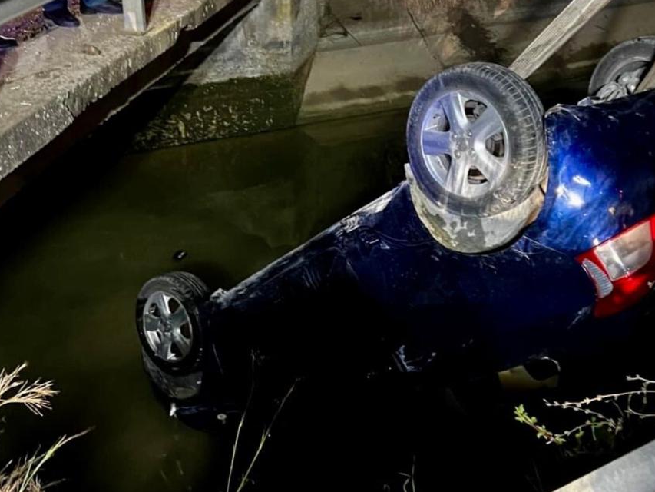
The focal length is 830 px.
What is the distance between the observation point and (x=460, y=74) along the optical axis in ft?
11.3

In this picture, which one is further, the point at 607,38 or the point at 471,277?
the point at 607,38

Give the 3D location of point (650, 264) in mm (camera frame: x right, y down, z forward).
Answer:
(1327, 77, 3342)

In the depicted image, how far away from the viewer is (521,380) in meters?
3.67

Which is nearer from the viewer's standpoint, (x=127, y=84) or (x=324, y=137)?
(x=127, y=84)

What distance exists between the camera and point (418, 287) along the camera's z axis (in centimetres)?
368

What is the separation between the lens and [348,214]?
23.9 ft

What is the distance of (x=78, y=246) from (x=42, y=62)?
2.68m

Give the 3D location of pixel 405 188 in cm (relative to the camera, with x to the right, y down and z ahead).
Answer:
(36, -27, 385)

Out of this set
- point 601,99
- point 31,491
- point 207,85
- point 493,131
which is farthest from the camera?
point 207,85

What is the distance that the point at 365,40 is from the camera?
822 cm

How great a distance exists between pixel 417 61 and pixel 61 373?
16.2 ft

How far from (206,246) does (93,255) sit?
851 millimetres

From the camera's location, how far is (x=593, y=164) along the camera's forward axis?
10.7ft

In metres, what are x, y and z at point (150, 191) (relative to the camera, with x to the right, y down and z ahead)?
(-1.51, -0.47, 7.23)

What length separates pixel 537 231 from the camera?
3.32 m

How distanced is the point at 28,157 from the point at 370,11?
542 cm

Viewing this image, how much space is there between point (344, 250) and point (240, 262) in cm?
260

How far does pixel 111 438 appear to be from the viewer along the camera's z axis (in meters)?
4.74

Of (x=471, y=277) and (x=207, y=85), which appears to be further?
(x=207, y=85)

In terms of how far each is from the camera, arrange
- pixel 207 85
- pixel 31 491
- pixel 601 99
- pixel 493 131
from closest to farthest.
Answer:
pixel 31 491 → pixel 493 131 → pixel 601 99 → pixel 207 85

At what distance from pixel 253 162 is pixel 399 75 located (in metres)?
1.82

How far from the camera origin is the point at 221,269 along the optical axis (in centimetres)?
633
